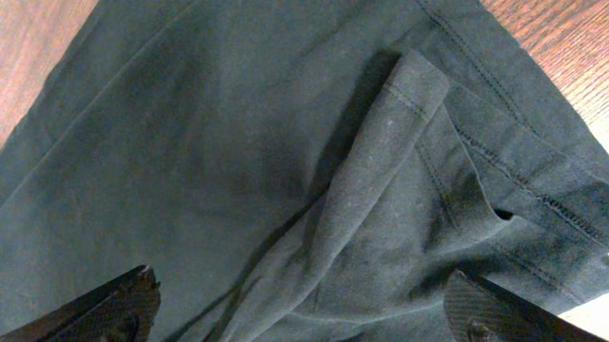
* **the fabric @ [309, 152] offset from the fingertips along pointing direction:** 0.127 m
